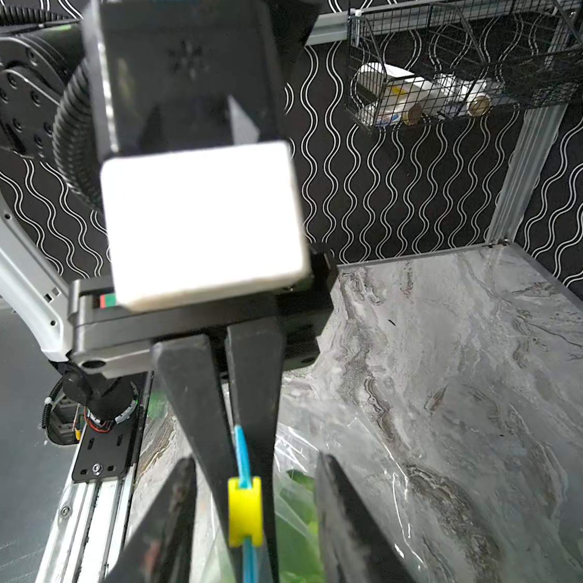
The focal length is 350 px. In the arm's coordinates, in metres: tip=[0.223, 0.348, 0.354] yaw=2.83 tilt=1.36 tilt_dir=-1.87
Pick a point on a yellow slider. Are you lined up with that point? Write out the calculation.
Yellow slider: pixel (246, 509)
Spot straight below the gripper: (261, 478)
Gap right in the picture ≈ -0.004 m
Gap up in the picture ≈ -0.006 m
Picture right, in the arm's axes = (cos(yaw), sin(yaw)) = (cos(2.83), sin(2.83)) = (-0.952, 0.307)
Picture up, in the arm's axes = (-sin(yaw), cos(yaw)) = (-0.307, -0.952)
Move = gap right × picture right + gap up × picture up = -0.004 × (-0.952, 0.307) + (-0.006) × (-0.307, -0.952) = (0.006, 0.004) m
Goal = tip + move = (0.223, 0.348) + (0.006, 0.004) = (0.229, 0.352) m
Distance to move = √(0.006² + 0.004²) = 0.007 m
Lined up (within 0.02 m)? 0.007 < 0.02, so yes
